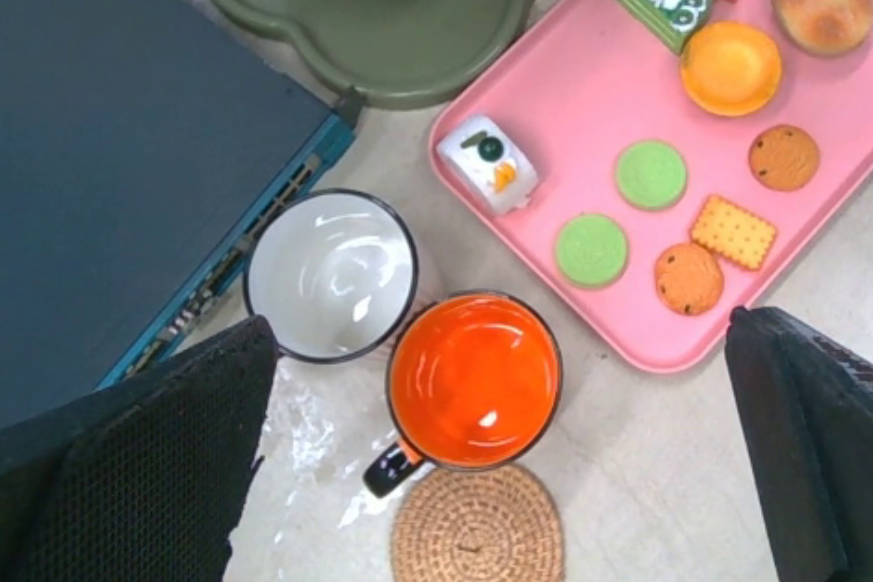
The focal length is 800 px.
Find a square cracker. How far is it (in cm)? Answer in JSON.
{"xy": [732, 231], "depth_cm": 48.7}
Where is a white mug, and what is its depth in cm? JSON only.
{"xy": [338, 276], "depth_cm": 41.2}
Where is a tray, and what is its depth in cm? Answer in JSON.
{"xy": [580, 92], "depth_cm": 52.1}
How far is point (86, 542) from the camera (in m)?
0.084
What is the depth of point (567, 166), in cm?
50.8
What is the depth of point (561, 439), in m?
0.467
